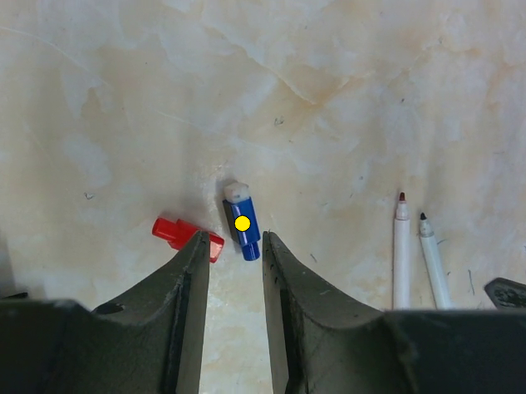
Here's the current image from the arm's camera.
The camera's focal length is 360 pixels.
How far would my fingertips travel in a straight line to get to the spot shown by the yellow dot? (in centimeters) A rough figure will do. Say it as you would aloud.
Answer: Three centimetres
